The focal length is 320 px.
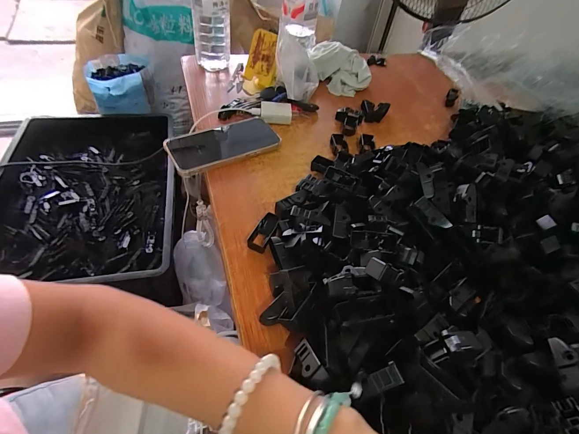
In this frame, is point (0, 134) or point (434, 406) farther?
point (0, 134)

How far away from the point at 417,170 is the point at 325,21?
872 millimetres

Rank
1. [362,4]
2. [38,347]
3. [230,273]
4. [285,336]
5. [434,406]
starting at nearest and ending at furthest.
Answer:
1. [38,347]
2. [434,406]
3. [285,336]
4. [230,273]
5. [362,4]

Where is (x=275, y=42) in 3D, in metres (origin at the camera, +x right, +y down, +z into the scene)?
(-0.025, -0.310, 0.559)

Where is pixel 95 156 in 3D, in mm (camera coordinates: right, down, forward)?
(-572, -180, 930)

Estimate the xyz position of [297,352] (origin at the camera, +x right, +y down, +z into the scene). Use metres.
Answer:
(0.007, 0.121, 0.282)

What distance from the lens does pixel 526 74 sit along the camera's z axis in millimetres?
682

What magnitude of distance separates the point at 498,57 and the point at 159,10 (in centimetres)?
99.9

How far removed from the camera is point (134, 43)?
3.631 ft

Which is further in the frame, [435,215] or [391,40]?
[391,40]

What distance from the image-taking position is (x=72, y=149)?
948 mm

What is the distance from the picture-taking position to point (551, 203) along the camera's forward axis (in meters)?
0.405

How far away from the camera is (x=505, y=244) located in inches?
14.36

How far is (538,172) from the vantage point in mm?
422

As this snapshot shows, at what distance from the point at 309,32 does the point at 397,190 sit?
429mm

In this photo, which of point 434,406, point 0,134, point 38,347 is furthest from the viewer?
point 0,134

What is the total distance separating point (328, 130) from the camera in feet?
1.831

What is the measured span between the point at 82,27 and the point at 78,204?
29.82 inches

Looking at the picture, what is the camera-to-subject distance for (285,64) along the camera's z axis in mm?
581

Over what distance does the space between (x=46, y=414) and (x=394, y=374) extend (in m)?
0.362

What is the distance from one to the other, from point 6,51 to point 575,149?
2.525 meters

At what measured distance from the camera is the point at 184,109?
3.905 feet

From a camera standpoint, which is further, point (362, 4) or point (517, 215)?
point (362, 4)
